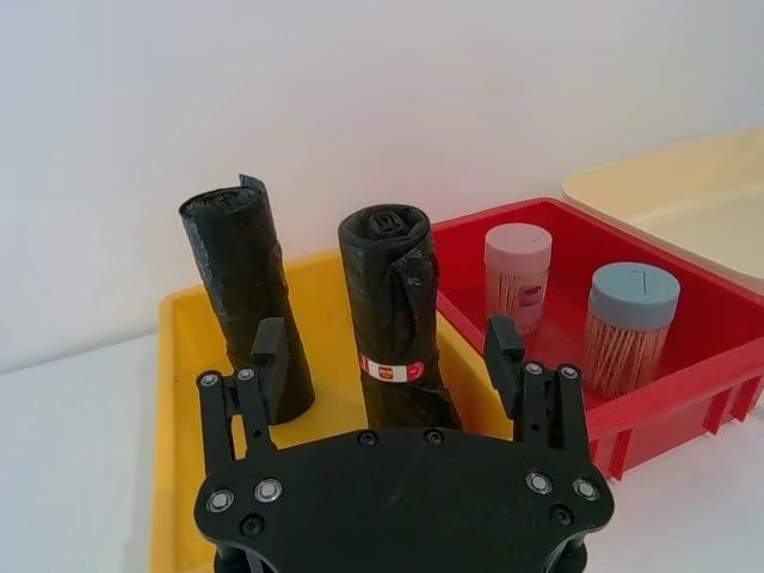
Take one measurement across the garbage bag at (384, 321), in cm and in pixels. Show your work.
Real size ≈ 4.0 cm
Edge pixels: (354, 326), (435, 313)
Apparent size = √((435 − 354)² + (326 − 313)²) = 82 px
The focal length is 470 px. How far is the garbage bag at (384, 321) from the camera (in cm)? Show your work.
Depth = focal length × real size ÷ apparent size = 470 × 4.0 ÷ 82 = 22.9 cm
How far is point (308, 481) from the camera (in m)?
0.101
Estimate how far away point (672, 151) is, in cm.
51.4
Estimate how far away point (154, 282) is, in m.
0.440
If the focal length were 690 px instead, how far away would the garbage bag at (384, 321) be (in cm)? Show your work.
Depth = focal length × real size ÷ apparent size = 690 × 4.0 ÷ 82 = 33.7 cm
